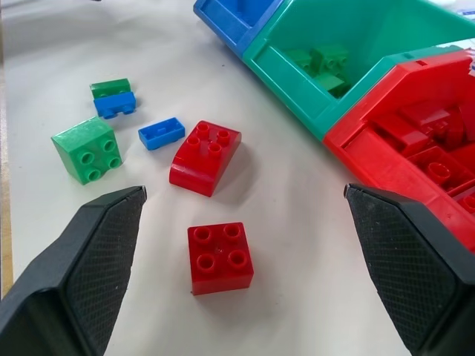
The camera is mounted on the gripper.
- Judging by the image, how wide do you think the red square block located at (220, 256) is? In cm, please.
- 3.0 cm
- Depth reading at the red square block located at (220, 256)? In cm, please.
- 14.7 cm
